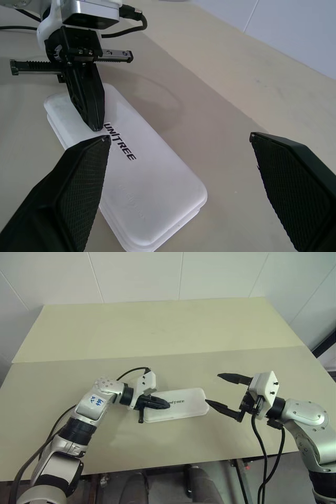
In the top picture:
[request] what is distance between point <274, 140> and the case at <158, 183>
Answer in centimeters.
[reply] Around 11.8 cm
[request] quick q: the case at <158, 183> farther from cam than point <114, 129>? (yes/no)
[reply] No
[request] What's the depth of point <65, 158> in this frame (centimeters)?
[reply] Around 7.0 cm
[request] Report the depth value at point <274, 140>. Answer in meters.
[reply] Around 0.082 m
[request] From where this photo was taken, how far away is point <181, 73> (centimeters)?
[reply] Around 37.5 cm
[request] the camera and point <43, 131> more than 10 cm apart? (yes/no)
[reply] Yes
